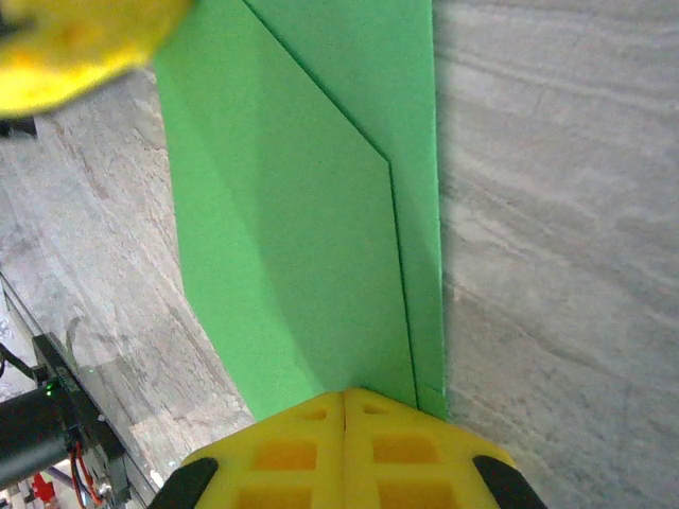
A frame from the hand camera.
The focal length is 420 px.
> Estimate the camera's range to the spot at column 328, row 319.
9.3 cm.
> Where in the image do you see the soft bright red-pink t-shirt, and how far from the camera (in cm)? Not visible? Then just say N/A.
N/A
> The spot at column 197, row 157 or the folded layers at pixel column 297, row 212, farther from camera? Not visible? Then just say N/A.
The spot at column 197, row 157.
